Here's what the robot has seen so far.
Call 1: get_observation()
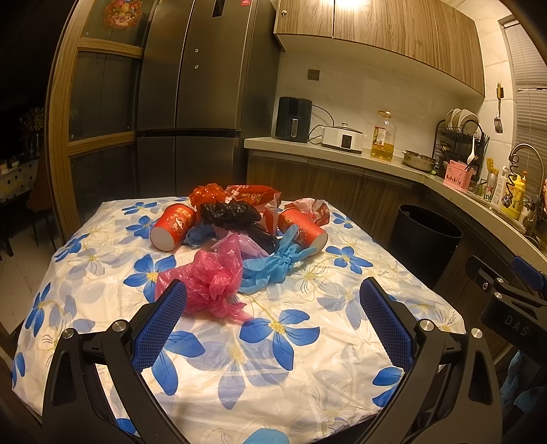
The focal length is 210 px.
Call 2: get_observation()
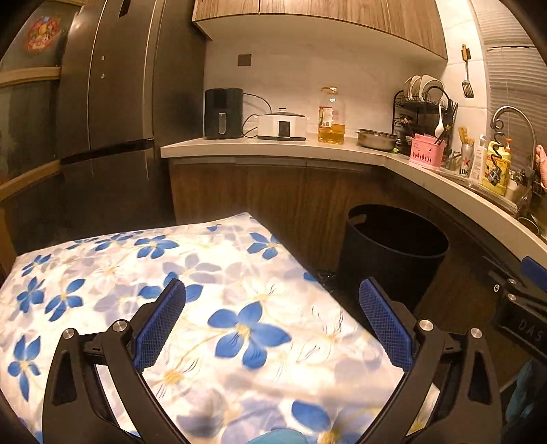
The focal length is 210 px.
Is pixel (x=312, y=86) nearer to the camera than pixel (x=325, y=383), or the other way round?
pixel (x=325, y=383)
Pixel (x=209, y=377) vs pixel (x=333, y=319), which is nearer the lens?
pixel (x=209, y=377)
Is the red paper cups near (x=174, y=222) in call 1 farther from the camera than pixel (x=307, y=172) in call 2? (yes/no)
No
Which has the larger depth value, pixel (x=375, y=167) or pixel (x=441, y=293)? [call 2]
pixel (x=375, y=167)
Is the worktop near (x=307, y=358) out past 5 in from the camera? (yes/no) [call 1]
Yes
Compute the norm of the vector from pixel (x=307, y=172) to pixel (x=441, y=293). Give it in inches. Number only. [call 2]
26.4
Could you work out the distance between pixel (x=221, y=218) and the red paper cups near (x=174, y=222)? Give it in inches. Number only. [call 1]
3.6
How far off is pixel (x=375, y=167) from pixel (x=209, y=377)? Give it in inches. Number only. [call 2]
36.4
